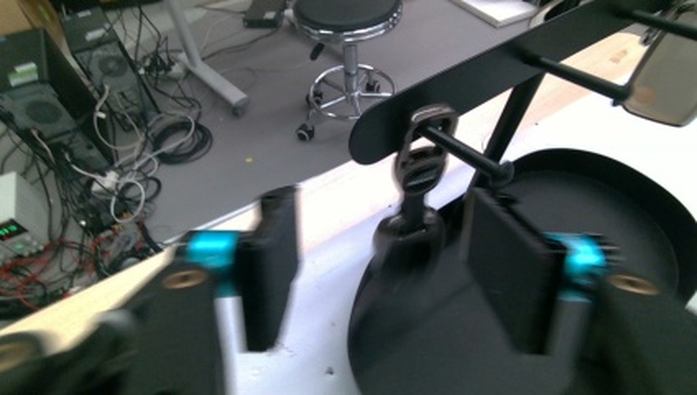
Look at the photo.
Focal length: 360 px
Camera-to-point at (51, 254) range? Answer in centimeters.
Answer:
105.9 centimetres
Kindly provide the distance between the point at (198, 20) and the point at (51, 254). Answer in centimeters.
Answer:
142.2 centimetres
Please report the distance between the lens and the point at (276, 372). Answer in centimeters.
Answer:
24.6 centimetres
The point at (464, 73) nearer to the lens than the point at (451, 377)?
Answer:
yes
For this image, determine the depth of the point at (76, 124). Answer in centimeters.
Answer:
112.5 centimetres
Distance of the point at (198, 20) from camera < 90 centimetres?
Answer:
no
